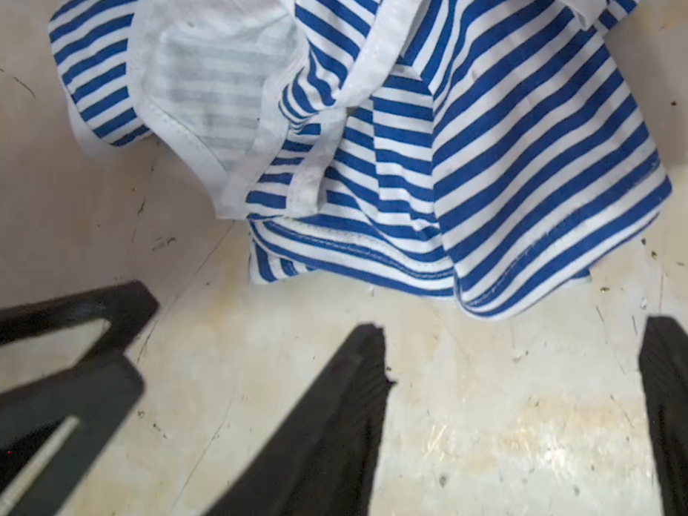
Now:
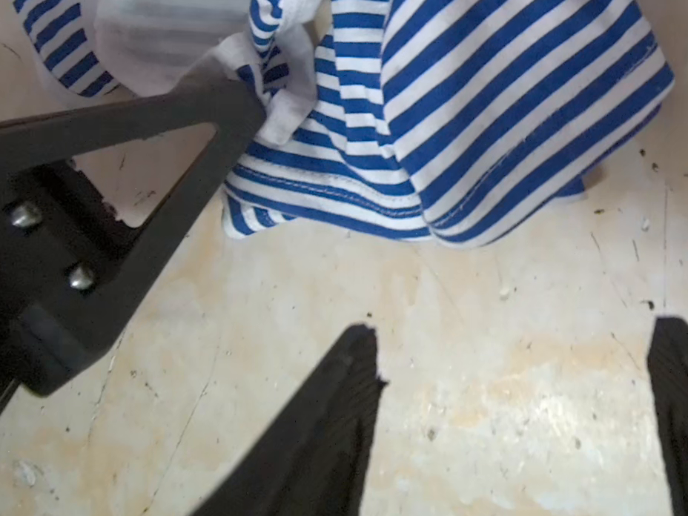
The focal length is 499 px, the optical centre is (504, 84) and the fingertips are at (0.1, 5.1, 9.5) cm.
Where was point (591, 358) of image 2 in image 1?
[592, 416]
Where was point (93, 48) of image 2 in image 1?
[134, 105]
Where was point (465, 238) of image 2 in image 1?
[491, 314]
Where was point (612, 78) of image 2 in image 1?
[624, 187]
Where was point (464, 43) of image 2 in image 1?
[507, 154]
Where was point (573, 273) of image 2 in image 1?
[579, 342]
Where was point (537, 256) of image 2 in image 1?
[548, 325]
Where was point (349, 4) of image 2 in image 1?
[393, 93]
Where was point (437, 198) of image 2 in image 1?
[475, 283]
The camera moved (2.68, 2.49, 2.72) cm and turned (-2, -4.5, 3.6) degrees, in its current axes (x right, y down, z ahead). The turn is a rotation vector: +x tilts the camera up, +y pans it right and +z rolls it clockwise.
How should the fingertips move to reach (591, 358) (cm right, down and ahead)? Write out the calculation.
Match in image 1: (592, 416)
Lens distortion: small
Corrected for the turn = (592, 416) rotated by (2, 4.5, -3.6) degrees = (651, 390)
Parallax in x = 651 - 591 = 60 px
Pixels from centre = 651 - 504 = 147 px
Depth = (focal length * move right - pixels from centre * move ahead) / parallax = (499 * 2.68 - 147 * 2.72) / 60 = (1337.32 - 399.84) / 60 = 937.48 / 60 = 15.6 cm
Right of the camera ~ 2.7 cm
Down from the camera ~ 7.9 cm
From the fingertips = (right, down, depth) - fingertips = (2.7, 7.9, 15.6) - (0.1, 5.1, 9.5) = (2.6, 2.8, 6.1) cm
Between the fingers? no
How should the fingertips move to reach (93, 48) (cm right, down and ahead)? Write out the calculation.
Match in image 1: (134, 105)
Lens distortion: small
Corrected for the turn = (134, 105) rotated by (2, 4.5, -3.6) degrees = (193, 108)
Parallax in x = 193 - 93 = 100 px
Pixels from centre = 193 - 504 = -311 px
Depth = (focal length * move right - pixels from centre * move ahead) / parallax = (499 * 2.68 - (-311) * 2.72) / 100 = (1337.32 - (-845.92)) / 100 = 2183.24 / 100 = 21.8 cm
Right of the camera = (x - centre x) * depth / focal length = (93 - 504) * 21.8 / 499 = -18.0 cm
Down from the camera = (y - centre y) * depth / focal length = (48 - 84) * 21.8 / 499 = -1.6 cm
From the fingertips = (right, down, depth) - fingertips = (-18.0, -1.6, 21.8) - (0.1, 5.1, 9.5) = (-18.1, -6.7, 12.3) cm
Between the fingers? no
